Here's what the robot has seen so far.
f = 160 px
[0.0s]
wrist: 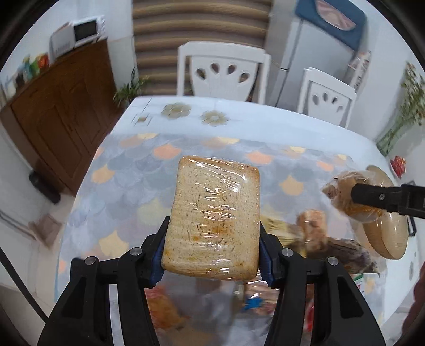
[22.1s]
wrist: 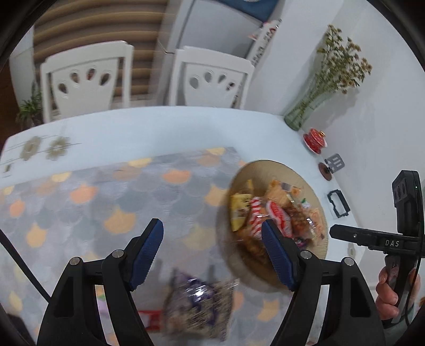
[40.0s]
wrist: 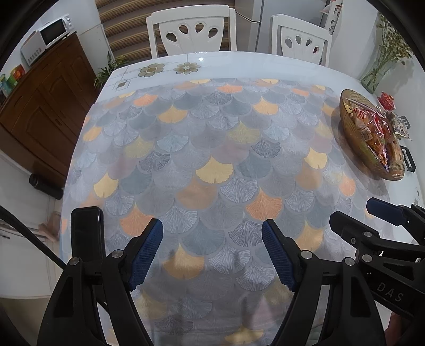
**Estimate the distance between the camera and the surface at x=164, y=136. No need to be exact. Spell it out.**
twenty-eight centimetres

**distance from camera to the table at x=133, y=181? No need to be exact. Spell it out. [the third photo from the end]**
twenty-eight centimetres

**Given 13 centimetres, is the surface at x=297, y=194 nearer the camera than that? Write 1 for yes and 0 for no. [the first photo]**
0

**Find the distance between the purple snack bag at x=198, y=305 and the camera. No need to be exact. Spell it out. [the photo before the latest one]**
seventeen centimetres

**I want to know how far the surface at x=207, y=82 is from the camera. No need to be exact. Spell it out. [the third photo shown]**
thirty-five centimetres

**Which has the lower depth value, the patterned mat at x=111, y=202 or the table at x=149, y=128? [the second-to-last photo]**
the patterned mat

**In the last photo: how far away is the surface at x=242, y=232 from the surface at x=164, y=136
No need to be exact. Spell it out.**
twenty-one centimetres

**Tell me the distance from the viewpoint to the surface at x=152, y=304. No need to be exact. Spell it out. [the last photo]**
seventeen centimetres

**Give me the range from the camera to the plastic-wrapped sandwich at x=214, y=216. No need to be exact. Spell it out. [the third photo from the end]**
nine centimetres

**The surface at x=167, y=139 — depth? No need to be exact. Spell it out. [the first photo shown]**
thirty-five centimetres

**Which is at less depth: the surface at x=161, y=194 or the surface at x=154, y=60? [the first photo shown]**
the surface at x=161, y=194

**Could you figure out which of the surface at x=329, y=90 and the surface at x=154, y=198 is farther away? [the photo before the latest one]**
the surface at x=329, y=90

